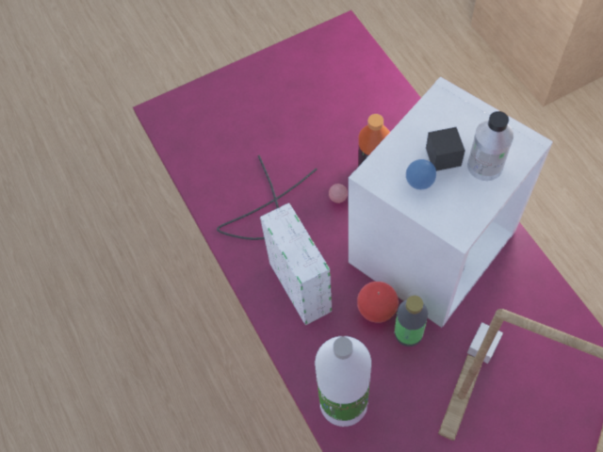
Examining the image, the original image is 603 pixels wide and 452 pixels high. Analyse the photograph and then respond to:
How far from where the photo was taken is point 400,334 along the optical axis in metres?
1.398

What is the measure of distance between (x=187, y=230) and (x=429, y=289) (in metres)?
1.144

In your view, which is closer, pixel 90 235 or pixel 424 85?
pixel 90 235

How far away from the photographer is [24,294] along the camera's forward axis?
226.3cm

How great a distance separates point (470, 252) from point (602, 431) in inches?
16.06

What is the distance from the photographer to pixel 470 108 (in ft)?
4.248

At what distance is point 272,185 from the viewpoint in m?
1.616

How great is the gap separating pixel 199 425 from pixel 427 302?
91.1 cm

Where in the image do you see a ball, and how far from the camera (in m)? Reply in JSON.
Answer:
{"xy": [337, 193], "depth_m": 1.560}

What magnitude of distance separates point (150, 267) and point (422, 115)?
1.230 meters

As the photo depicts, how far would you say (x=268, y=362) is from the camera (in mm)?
2122

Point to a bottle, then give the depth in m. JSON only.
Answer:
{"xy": [490, 147], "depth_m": 1.145}

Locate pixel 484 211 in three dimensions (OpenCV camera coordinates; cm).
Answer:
(29.3, -2.3, 119.9)

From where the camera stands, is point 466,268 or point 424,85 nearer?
point 466,268

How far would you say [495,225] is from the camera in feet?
5.011

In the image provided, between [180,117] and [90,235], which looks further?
[90,235]

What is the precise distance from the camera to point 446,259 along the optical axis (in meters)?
1.222

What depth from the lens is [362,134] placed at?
1497 mm

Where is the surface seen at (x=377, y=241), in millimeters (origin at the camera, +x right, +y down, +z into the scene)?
(136, 28, 1354)
